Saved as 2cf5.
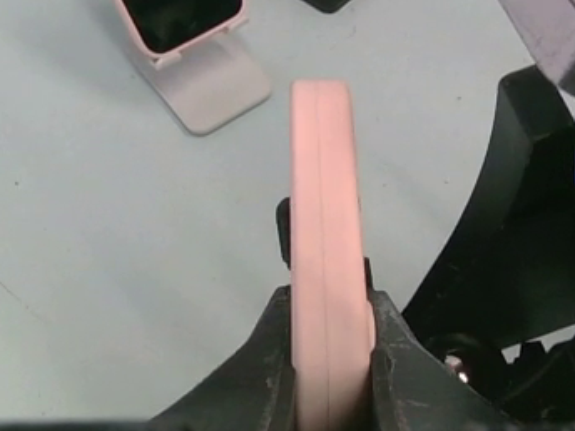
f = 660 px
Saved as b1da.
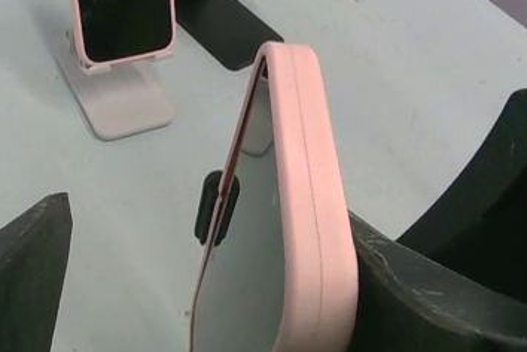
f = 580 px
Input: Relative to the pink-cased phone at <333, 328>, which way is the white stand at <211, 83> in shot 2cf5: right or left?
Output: left
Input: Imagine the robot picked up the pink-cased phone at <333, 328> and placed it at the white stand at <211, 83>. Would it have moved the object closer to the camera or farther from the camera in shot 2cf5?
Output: farther
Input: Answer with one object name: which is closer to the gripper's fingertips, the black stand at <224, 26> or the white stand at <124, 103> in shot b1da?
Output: the white stand
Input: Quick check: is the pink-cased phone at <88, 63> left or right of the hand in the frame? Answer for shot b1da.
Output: left
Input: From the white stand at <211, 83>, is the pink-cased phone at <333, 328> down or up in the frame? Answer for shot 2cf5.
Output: down
